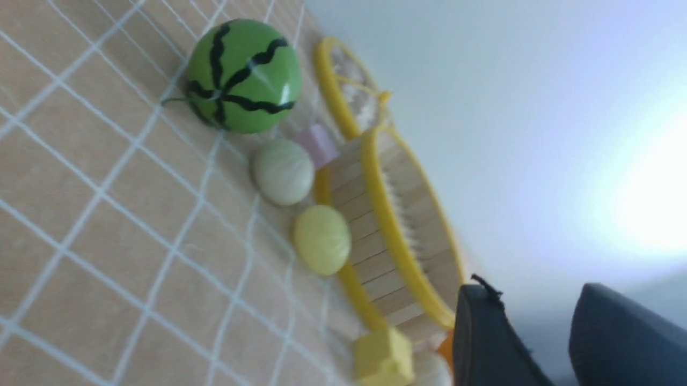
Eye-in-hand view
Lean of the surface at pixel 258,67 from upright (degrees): 39
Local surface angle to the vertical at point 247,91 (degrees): 19
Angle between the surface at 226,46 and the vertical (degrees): 20
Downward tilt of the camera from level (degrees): 20
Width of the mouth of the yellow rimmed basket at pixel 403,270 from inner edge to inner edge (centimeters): 21
